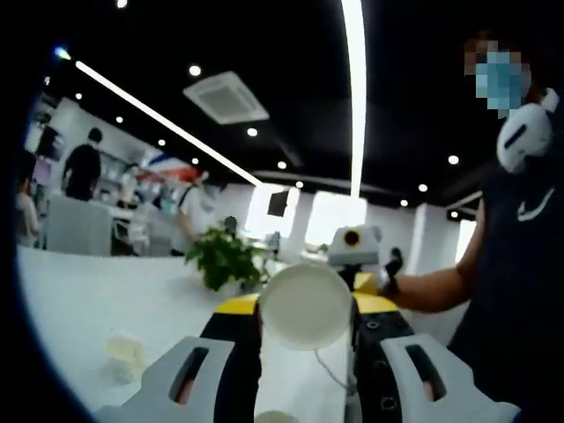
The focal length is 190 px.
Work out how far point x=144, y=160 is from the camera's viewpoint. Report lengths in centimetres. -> approximately 356.7 cm
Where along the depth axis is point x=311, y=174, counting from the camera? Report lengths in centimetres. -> approximately 491.4 cm
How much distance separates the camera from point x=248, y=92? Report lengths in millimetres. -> approximately 1695 mm
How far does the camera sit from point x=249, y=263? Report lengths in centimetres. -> approximately 77.3 cm
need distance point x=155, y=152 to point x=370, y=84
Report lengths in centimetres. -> approximately 538.3 cm
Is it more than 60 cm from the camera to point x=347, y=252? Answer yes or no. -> no
